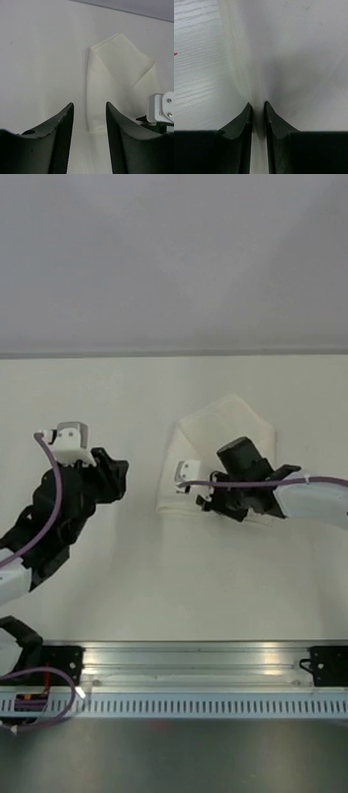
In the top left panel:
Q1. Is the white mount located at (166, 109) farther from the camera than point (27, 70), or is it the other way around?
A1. point (27, 70)

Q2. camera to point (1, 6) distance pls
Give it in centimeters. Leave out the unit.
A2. 38.3

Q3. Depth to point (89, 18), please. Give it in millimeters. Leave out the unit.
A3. 478

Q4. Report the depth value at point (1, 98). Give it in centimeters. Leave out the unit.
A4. 28.7

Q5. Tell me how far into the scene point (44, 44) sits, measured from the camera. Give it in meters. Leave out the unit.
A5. 0.375

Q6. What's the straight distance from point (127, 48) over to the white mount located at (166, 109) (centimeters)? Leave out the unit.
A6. 32.3

